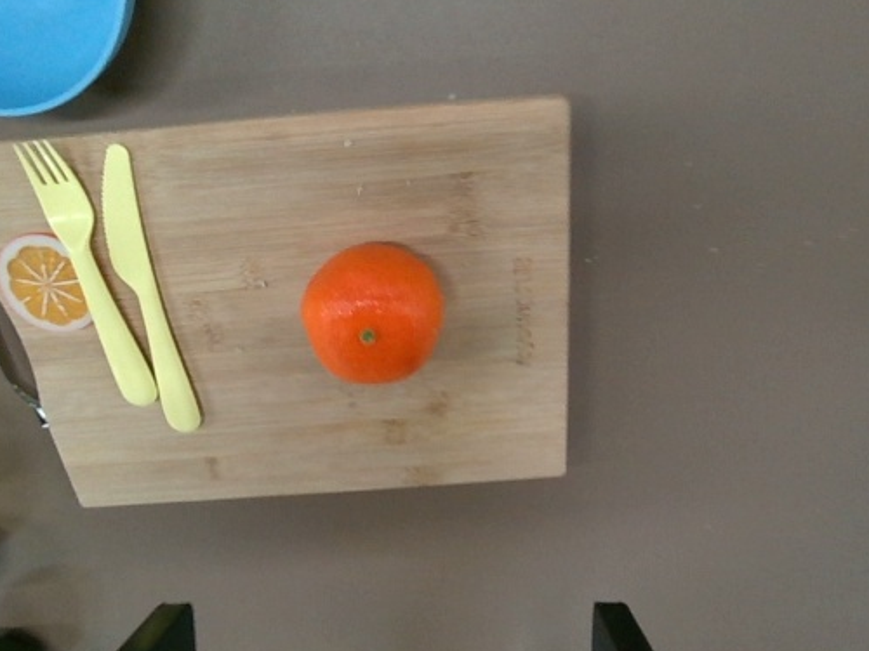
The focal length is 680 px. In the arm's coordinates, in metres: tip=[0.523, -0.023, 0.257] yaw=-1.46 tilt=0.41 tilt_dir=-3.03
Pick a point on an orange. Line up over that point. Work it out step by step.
Orange: pixel (372, 304)
Going straight down, the gripper lands at: (414, 300)
Offset right in the image ≈ -0.020 m
Offset up in the image ≈ 0.000 m
Image right, in the arm's axes = (cos(yaw), sin(yaw)) = (cos(-1.46), sin(-1.46)) = (0.111, -0.994)
Image up, in the arm's axes = (-sin(yaw), cos(yaw)) = (0.994, 0.111)
Move = offset right × image right + offset up × image up = -0.020 × (0.111, -0.994) + 0.000 × (0.994, 0.111) = (-0.002, 0.020) m
Goal = tip + move = (0.523, -0.023) + (-0.002, 0.020) = (0.521, -0.003) m
Distance to move = √((-0.002)² + 0.020²) = 0.02010 m
Lined up before moving (within 0.02 m)? 0.02010 ≥ 0.02, so no
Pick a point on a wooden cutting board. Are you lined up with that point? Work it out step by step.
Wooden cutting board: pixel (249, 203)
Going straight down, the gripper lands at: (414, 300)
Offset right in the image ≈ -0.088 m
Offset up in the image ≈ 0.037 m
Image right, in the arm's axes = (cos(yaw), sin(yaw)) = (cos(-1.46), sin(-1.46)) = (0.111, -0.994)
Image up, in the arm's axes = (-sin(yaw), cos(yaw)) = (0.994, 0.111)
Move = offset right × image right + offset up × image up = -0.088 × (0.111, -0.994) + 0.037 × (0.994, 0.111) = (0.027, 0.092) m
Goal = tip + move = (0.523, -0.023) + (0.027, 0.092) = (0.550, 0.069) m
Distance to move = √(0.027² + 0.092²) = 0.096 m
Lined up (within 0.02 m)? 0.096 ≥ 0.02, so no
